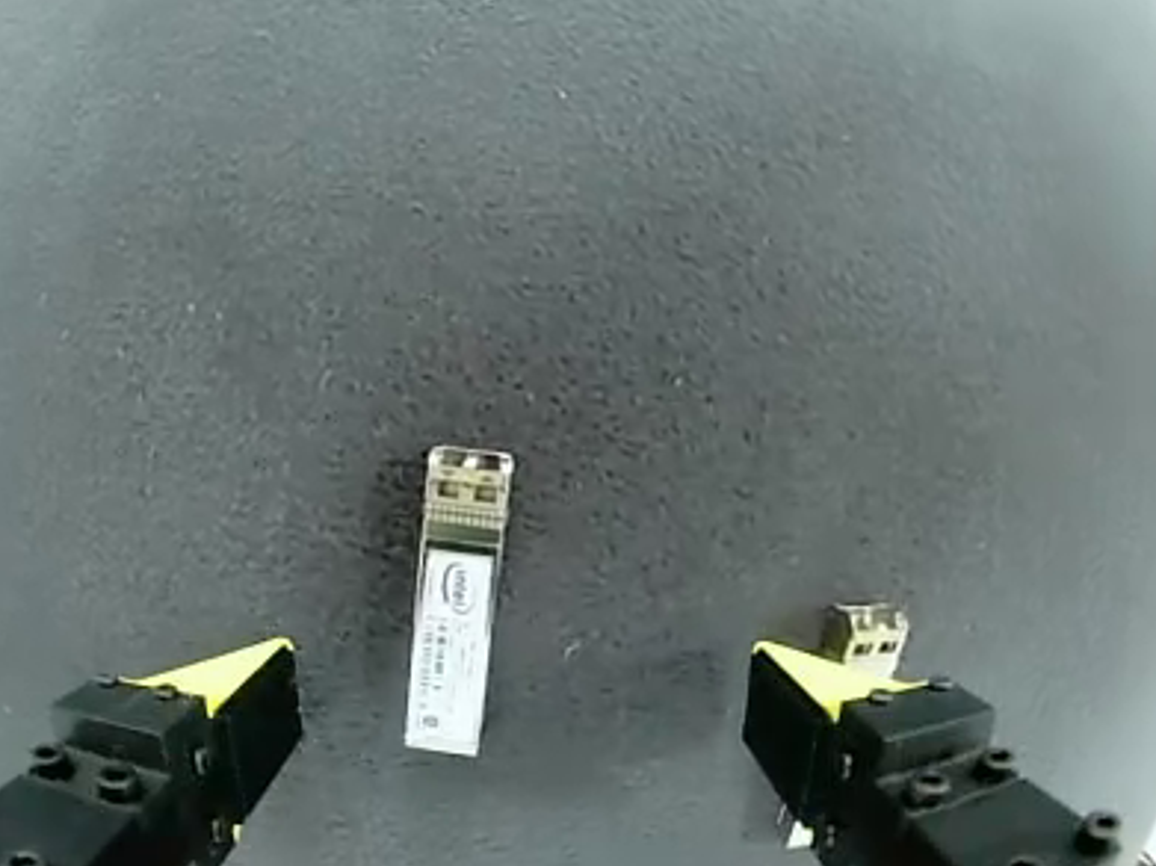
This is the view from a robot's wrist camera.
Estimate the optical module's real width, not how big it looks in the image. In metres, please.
approximately 0.013 m
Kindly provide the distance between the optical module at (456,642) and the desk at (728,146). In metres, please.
approximately 0.109 m
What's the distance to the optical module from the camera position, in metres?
approximately 0.101 m
